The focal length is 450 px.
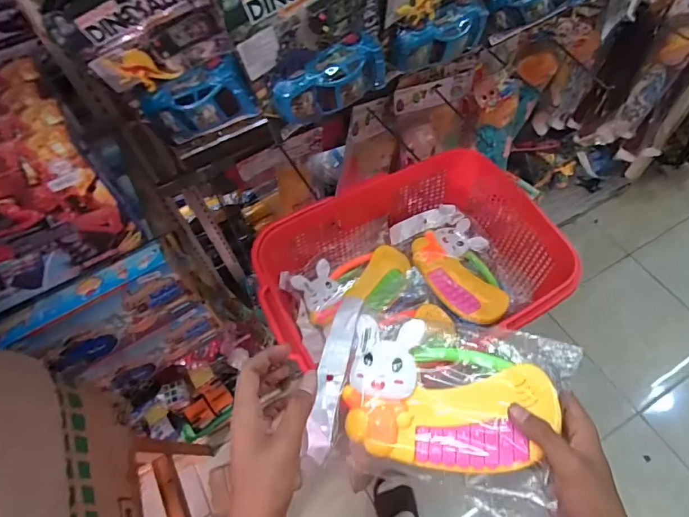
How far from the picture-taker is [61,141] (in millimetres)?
489

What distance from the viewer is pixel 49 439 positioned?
19.45 inches

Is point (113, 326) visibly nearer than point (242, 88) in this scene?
No

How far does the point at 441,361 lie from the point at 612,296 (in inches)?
52.30

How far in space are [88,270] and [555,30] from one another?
1.077 metres

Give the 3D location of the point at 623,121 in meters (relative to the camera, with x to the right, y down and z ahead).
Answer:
(0.803, -0.393, 1.290)

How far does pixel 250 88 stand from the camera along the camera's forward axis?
0.566 meters

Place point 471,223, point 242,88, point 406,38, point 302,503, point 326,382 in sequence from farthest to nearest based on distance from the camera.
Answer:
point 302,503 → point 471,223 → point 406,38 → point 242,88 → point 326,382

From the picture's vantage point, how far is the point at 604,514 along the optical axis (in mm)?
329

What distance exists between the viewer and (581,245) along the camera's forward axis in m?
1.599

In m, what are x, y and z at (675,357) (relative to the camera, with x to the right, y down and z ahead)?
(0.998, 0.300, 1.354)

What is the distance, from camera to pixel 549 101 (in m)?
1.276

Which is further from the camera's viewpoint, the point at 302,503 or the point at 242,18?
the point at 302,503

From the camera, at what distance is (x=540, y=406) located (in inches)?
14.44

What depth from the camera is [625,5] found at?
74.7cm

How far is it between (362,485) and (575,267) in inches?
36.11

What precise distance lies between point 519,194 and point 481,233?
11.8cm

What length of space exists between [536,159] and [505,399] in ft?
4.360

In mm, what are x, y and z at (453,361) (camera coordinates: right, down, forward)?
(99, 93, 407)

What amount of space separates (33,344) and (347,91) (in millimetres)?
552

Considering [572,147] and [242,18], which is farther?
[572,147]

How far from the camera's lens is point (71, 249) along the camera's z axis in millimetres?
591

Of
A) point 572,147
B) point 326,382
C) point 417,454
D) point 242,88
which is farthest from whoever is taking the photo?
point 572,147
